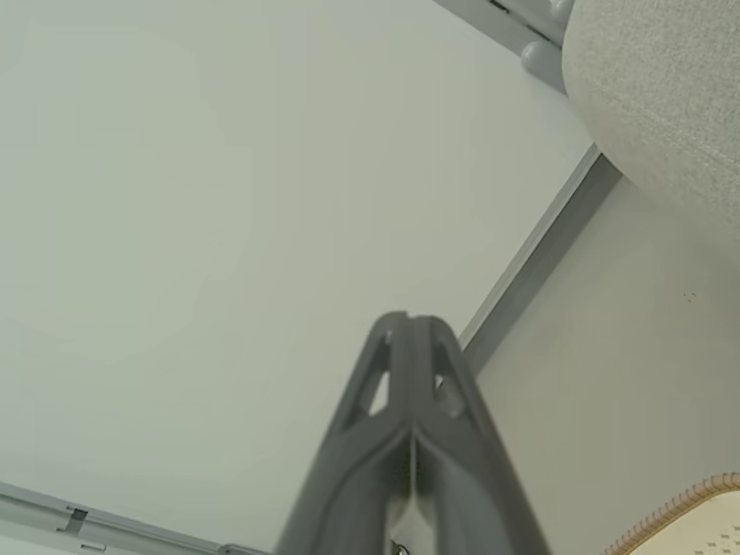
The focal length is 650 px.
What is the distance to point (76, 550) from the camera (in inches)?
37.73

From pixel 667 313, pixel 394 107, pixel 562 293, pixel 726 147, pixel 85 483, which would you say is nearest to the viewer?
pixel 726 147

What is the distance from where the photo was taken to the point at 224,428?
1.036 metres

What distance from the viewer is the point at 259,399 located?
1019 millimetres

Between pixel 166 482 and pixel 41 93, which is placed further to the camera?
pixel 166 482

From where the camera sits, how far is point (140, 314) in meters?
0.930

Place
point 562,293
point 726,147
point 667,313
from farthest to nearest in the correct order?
1. point 562,293
2. point 667,313
3. point 726,147

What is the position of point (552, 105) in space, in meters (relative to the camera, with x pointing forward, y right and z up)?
(0.850, 0.243, 0.229)

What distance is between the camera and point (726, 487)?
408 millimetres

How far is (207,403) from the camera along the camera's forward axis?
101.2 centimetres

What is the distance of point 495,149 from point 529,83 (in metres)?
0.097

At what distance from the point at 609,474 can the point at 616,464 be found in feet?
0.046

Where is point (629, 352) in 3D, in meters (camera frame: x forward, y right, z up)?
(0.764, 0.313, -0.092)

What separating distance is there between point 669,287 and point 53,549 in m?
0.929

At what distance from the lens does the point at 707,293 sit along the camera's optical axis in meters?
0.691

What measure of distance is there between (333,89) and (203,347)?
1.400 ft

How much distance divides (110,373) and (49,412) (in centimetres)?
12.3

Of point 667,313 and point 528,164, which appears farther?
point 528,164

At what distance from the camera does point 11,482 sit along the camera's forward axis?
1.040 metres

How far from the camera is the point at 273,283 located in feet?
3.053

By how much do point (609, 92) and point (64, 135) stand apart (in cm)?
67.2

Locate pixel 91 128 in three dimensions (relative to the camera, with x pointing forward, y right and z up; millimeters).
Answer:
(810, -349, 186)

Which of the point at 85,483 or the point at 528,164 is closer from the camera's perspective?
the point at 528,164
